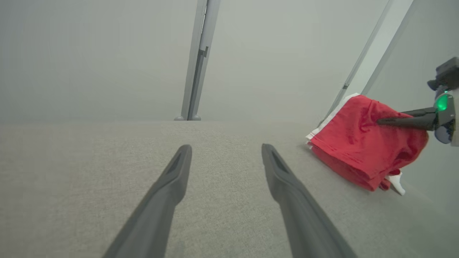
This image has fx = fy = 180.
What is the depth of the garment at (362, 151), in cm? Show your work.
Actual span ~ 16.0 cm
Opposite edges: (349, 181), (384, 104)
Span in the image = sqrt((384 - 349)**2 + (181 - 104)**2) = 85 px
Depth = focal length * actual span / span in the image = 180 * 16.0 / 85 = 33.9 cm
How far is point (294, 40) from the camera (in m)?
0.762
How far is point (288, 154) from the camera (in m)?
0.348
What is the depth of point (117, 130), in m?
0.287
